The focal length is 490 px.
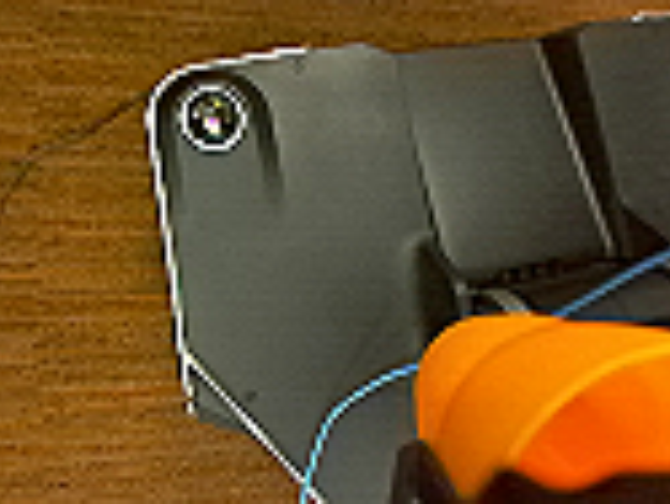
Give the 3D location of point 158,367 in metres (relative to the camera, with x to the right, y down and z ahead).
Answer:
(-0.247, 0.161, 0.687)

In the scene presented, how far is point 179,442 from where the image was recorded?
2.260 feet

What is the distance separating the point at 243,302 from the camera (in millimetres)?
409

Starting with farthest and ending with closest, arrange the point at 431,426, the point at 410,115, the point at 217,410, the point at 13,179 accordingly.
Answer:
1. the point at 13,179
2. the point at 410,115
3. the point at 217,410
4. the point at 431,426

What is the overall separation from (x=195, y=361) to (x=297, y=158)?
0.19m

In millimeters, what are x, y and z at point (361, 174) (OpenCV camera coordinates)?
(25, -70, 440)

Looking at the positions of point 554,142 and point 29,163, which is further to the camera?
point 29,163

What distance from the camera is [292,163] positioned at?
0.43m

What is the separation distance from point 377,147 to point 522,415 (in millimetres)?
364

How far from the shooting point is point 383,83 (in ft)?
1.49

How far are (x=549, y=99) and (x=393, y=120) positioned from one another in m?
0.18

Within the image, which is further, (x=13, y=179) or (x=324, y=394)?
(x=13, y=179)

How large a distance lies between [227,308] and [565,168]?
0.36 m

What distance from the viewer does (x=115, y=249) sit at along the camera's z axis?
26.71 inches

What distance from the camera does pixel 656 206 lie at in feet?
1.57

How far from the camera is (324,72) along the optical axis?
0.44 m

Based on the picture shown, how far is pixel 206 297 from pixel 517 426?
0.33 meters

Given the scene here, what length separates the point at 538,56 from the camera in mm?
501

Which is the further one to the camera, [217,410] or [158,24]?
[158,24]

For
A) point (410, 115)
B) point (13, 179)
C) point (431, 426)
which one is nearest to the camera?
point (431, 426)

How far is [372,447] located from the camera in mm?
401

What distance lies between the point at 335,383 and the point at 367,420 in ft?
0.13

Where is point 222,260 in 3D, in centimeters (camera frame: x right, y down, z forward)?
(-9.4, 0.7, 41.3)
